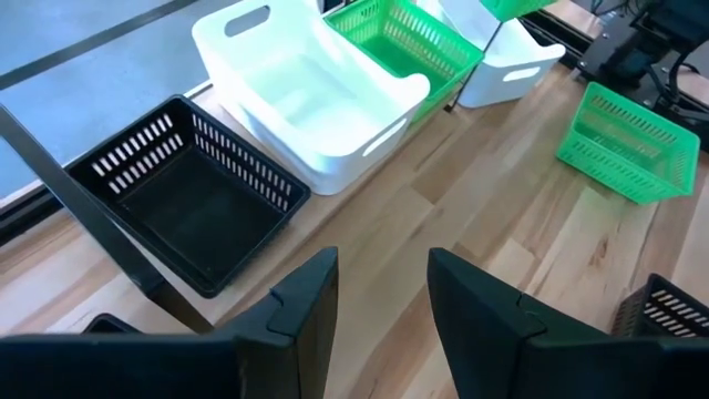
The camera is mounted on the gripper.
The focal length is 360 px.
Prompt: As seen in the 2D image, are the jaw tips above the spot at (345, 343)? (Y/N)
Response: Y.

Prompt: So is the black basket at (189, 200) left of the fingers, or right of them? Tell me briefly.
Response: From what I can see, left.

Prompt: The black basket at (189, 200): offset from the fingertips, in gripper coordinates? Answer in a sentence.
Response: The gripper should go 6.7 inches to the left, 2.3 inches down and 8.8 inches forward.

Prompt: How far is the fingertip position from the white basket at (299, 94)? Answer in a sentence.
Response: The gap is 13.5 inches.

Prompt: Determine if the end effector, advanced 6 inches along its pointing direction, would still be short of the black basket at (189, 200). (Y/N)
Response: Y.

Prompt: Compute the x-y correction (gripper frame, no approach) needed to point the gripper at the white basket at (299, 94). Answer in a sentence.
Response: To line the gripper up with the white basket at (299, 94) in its own frame, it should move 3.0 inches to the left and 1.3 inches up.

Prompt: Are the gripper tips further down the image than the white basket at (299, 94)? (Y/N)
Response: Y.

